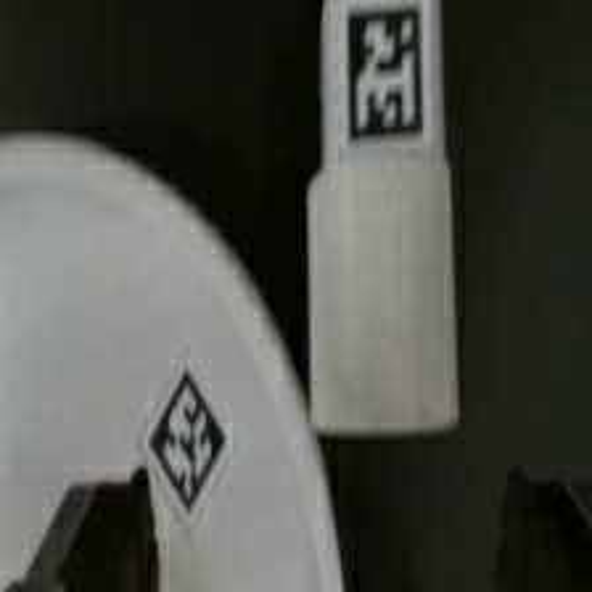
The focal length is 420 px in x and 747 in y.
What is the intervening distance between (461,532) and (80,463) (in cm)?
13.4

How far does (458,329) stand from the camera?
0.15 m

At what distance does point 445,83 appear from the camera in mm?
142

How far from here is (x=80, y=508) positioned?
2.92 inches

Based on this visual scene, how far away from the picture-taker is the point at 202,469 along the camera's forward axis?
5.68 inches

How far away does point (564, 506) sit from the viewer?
0.239 ft

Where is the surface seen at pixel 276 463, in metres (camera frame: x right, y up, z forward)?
(-0.008, -0.033, 0.142)

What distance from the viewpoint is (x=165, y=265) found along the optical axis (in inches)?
5.49

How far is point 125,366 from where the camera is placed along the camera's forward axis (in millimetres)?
142

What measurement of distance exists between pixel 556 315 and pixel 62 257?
16.9cm

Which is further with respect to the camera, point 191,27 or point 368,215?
point 191,27

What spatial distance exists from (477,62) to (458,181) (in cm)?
2.3

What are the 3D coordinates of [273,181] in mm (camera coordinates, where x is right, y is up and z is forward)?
(-9, 21, 142)

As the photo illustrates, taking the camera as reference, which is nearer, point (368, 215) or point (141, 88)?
point (368, 215)

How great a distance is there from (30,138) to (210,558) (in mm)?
99

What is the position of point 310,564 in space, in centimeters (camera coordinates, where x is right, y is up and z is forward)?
(0.4, -5.2, 14.3)

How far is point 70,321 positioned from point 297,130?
84 mm

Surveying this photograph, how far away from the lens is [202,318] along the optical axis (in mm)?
140

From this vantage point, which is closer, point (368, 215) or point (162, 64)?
point (368, 215)

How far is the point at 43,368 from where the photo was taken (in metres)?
0.14

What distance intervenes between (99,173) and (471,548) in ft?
0.48
